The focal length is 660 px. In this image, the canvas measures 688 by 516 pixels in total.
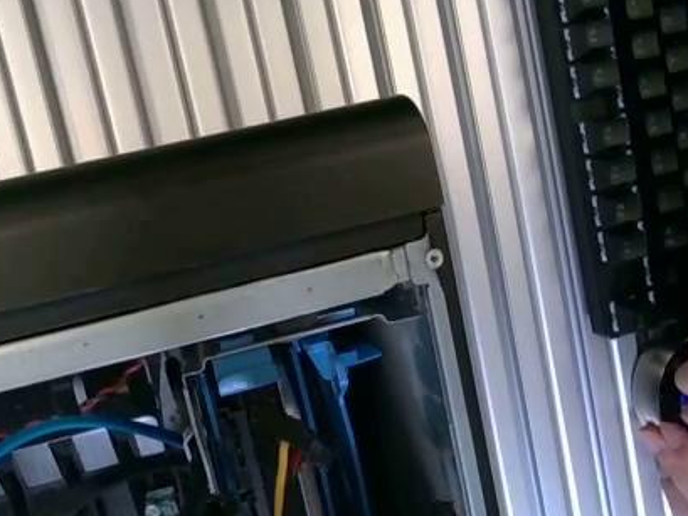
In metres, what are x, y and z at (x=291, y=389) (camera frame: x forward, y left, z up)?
(0.197, 0.016, -0.039)

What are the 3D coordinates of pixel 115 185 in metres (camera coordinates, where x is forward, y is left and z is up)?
(0.153, 0.054, 0.017)

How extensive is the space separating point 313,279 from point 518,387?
0.248 meters

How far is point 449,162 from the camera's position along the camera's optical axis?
1.174ft

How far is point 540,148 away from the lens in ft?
1.216

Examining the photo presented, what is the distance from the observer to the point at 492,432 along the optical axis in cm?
37.6

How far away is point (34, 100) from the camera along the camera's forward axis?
0.301 m

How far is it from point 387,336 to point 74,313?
10.5cm

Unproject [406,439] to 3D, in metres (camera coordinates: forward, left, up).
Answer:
(0.227, -0.021, -0.062)

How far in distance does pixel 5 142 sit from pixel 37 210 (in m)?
0.181

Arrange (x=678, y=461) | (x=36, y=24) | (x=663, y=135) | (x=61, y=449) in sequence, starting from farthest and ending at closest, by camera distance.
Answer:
(x=678, y=461)
(x=663, y=135)
(x=36, y=24)
(x=61, y=449)

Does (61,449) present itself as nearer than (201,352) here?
No

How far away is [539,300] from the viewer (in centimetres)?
37.7

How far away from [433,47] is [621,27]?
90 millimetres

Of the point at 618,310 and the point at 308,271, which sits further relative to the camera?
the point at 618,310

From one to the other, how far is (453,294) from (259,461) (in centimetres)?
7.0

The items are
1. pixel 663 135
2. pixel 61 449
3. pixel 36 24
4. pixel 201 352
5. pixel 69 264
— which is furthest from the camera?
pixel 663 135

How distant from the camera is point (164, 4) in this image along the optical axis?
314 millimetres

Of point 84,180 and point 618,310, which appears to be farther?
point 618,310

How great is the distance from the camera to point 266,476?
18.4cm

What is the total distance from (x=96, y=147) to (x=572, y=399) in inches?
11.48

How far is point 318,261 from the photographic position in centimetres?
16.6

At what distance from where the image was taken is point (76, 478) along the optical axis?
22.4 cm
